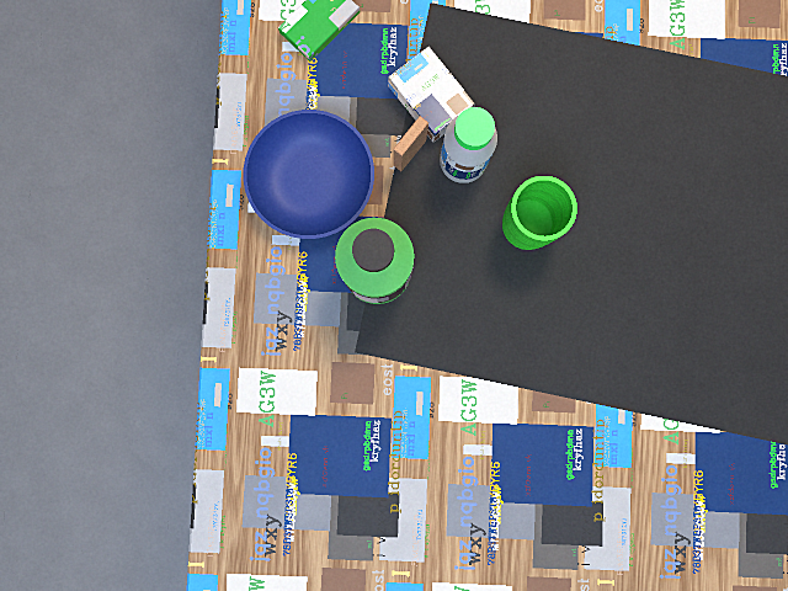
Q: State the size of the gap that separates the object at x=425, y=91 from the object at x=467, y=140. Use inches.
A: 0.3 inches
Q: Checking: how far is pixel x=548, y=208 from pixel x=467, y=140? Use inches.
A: 5.0 inches
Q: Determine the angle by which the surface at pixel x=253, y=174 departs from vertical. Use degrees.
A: 39 degrees
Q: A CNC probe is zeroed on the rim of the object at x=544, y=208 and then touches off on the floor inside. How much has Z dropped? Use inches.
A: 2.8 inches
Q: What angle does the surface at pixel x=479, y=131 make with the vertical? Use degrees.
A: 90 degrees
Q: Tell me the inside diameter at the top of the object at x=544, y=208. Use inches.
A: 1.7 inches
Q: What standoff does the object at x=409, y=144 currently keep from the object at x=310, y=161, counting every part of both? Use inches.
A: 0.7 inches
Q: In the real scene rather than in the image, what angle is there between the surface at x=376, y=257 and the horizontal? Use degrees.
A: 0 degrees
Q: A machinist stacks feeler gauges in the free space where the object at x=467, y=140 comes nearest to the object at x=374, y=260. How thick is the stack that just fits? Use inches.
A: 2.9 inches
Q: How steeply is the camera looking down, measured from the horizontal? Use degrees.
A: 86 degrees
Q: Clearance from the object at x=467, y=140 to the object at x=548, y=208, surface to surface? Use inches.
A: 1.3 inches
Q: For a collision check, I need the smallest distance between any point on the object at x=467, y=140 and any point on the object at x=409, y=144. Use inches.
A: 0.6 inches
